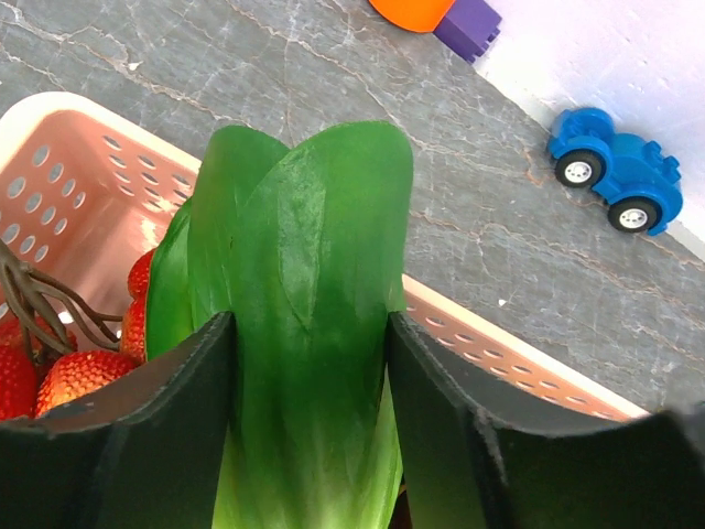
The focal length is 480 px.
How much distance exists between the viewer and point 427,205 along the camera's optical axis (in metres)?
0.294

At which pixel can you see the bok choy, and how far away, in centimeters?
(314, 243), 11.7 centimeters

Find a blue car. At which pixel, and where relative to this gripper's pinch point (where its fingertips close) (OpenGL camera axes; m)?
(617,165), offset (0.181, 0.080, -0.166)

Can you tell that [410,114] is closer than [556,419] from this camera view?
No

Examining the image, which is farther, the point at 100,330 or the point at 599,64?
the point at 599,64

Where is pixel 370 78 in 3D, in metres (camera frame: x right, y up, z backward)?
(0.011, 0.116, -0.300)

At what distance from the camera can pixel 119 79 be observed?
25.1 cm

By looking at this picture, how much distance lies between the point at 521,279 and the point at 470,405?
9.54 inches

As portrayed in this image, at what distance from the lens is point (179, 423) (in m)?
0.078

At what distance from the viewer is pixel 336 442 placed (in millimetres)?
119

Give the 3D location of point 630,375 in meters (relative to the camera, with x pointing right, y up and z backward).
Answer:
(0.176, -0.071, -0.315)

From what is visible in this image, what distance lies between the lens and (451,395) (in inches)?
3.27

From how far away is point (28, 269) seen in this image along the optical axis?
0.154m

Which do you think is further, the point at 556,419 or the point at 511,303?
the point at 511,303

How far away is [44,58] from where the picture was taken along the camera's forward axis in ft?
0.789

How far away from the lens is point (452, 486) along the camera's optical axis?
0.244 ft

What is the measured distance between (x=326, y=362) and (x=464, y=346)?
11.0 cm

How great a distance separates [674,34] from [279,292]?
288mm

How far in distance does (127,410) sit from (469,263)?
24.8 cm
